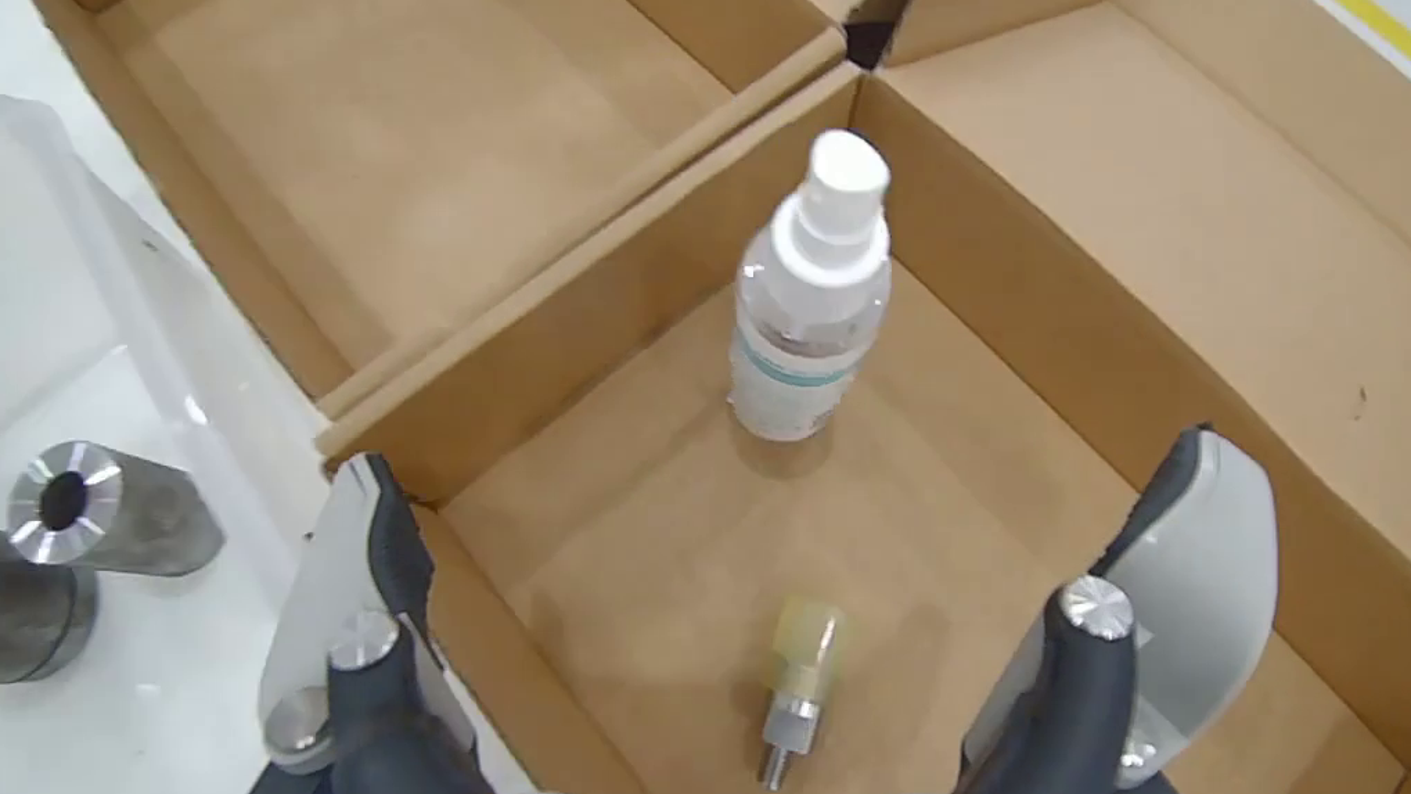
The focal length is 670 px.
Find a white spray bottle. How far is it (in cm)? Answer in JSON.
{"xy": [813, 308], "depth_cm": 15.6}
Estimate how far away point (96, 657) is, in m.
0.22
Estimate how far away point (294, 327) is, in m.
0.23
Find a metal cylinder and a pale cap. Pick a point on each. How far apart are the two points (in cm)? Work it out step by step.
Metal cylinder: pixel (76, 507), depth: about 19.5 cm
Pale cap: pixel (802, 682), depth: about 21.4 cm
Offset in the image plane: about 23.3 cm
Depth offset = 21.4 - 19.5 = 1.9 cm
Straight-line distance = sqrt(offset in the image plane^2 + depth offset^2) = sqrt(23.3^2 + 1.9^2) = 23.4 cm
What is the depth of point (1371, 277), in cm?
26.8
